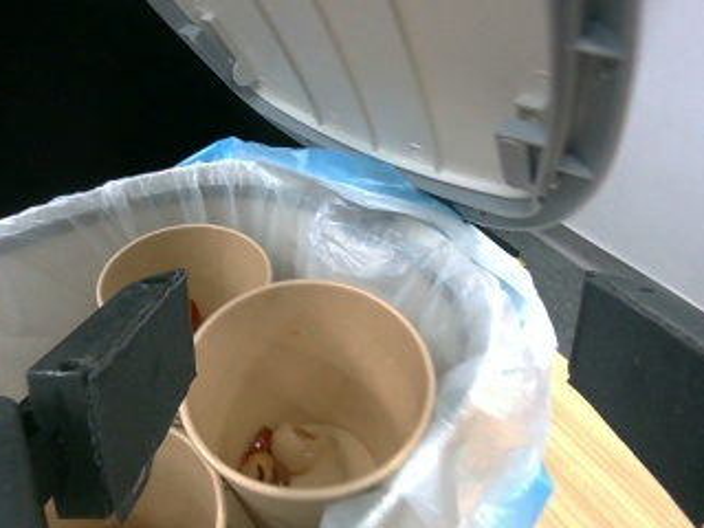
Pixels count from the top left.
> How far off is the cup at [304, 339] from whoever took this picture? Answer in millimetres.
About 177 mm
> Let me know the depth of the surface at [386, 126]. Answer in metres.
About 0.181 m
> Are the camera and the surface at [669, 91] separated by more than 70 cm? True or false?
True
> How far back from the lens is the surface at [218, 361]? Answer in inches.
About 6.2 in
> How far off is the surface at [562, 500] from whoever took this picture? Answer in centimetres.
About 35.8 cm
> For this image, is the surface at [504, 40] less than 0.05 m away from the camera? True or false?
False
